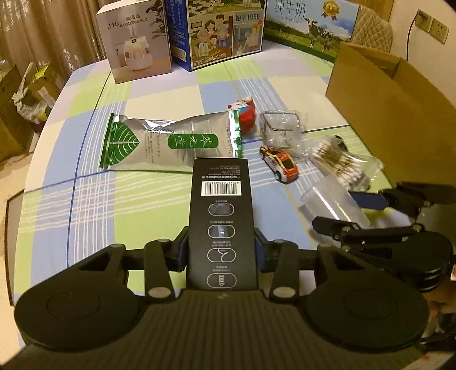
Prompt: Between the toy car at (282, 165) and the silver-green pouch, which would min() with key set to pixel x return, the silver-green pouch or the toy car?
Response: the silver-green pouch

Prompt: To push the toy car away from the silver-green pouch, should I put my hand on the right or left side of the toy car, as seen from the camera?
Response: left

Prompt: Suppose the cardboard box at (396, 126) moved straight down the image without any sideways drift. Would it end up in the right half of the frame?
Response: yes

